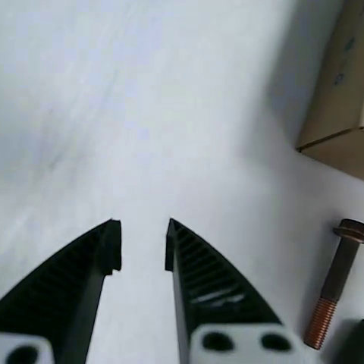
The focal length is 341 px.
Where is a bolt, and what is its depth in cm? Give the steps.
Location: (338, 281)
Edges: (324, 340), (356, 221)
Span in pixels = √((356 - 324)² + (340 - 221)²) = 123 px
True span ≈ 7.1 cm
Depth = focal length · true span / span in pixels = 341 · 7.1 / 123 = 19.7 cm
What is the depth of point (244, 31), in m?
0.227
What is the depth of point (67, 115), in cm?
20.5
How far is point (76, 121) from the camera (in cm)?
20.5
